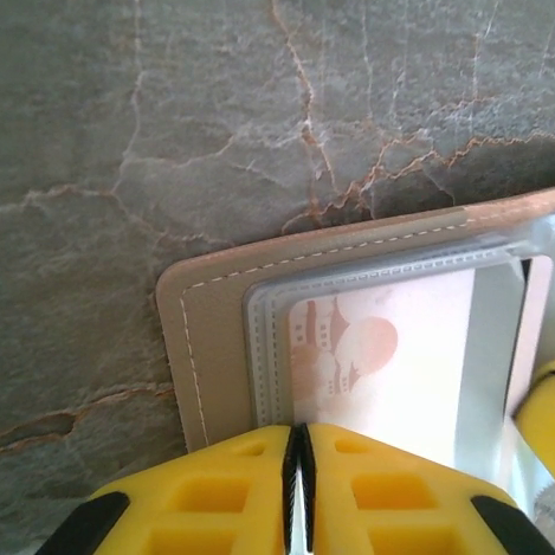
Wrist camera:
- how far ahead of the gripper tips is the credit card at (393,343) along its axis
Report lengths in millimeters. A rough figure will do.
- about 7 mm
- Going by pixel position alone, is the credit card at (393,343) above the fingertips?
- yes
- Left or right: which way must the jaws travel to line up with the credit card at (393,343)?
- right
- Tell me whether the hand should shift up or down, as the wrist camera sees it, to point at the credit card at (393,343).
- up
